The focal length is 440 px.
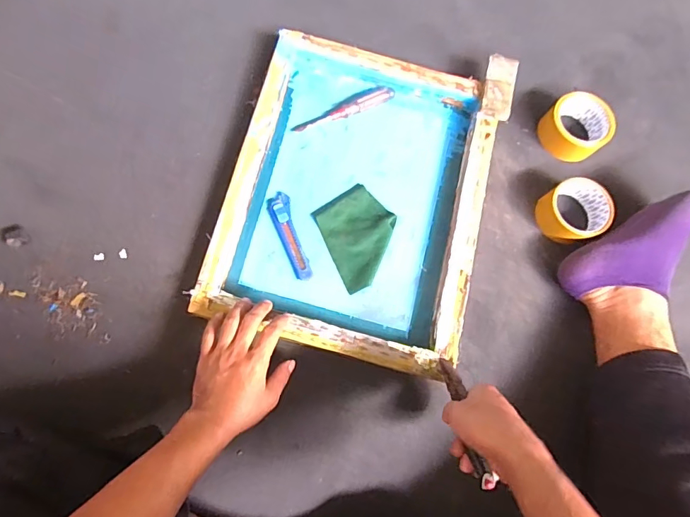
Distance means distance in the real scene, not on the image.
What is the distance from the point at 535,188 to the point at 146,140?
58.7 cm

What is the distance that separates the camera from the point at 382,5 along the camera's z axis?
73.8 centimetres

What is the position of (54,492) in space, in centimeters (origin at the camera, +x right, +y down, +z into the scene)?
(-32.2, 26.0, 46.6)

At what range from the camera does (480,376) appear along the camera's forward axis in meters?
0.62

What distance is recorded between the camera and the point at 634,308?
0.60 m

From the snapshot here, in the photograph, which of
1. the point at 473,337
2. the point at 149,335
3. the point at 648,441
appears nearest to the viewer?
the point at 648,441

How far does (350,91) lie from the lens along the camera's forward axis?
2.311ft

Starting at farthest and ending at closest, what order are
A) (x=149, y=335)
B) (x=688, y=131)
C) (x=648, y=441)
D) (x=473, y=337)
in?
1. (x=688, y=131)
2. (x=473, y=337)
3. (x=149, y=335)
4. (x=648, y=441)

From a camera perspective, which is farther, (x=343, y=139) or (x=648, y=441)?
(x=343, y=139)

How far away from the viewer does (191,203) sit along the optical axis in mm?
624

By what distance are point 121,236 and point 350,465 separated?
0.44 metres

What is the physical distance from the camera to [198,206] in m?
0.62

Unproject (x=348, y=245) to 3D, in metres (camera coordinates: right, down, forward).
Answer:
(0.003, -0.019, 0.642)

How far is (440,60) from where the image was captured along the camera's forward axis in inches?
29.63

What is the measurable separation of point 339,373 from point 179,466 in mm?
235

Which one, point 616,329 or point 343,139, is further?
point 343,139

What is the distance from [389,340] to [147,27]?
0.61 meters

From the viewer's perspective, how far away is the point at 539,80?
29.51 inches

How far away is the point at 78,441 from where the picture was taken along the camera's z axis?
0.49 metres

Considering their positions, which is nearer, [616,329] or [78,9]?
[616,329]

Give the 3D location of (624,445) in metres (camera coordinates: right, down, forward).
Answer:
(0.311, 0.209, 0.524)

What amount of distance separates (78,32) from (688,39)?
0.97 metres

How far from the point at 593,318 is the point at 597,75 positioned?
40.3 cm
